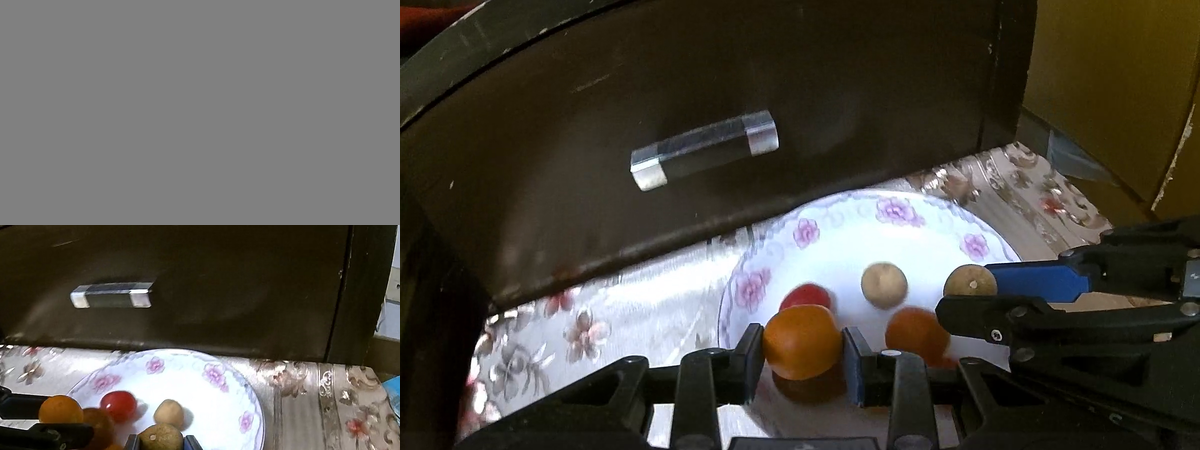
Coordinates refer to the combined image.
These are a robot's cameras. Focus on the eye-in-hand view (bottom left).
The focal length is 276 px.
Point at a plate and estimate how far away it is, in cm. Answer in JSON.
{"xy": [234, 387], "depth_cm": 23.1}
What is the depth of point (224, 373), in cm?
24.2
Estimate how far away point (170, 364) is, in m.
0.273
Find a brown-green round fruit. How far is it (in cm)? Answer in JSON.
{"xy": [160, 442], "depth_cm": 13.0}
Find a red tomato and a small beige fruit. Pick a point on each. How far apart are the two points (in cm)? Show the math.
Red tomato: pixel (118, 404), depth ≈ 23.9 cm
Small beige fruit: pixel (167, 412), depth ≈ 22.3 cm
Offset in the image plane ≈ 4.3 cm
Depth offset = 23.9 - 22.3 = 1.6 cm
Straight-line distance = √(offset in the image plane² + depth offset²) = √(4.3² + 1.6²) = 4.6 cm
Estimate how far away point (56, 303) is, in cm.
31.2
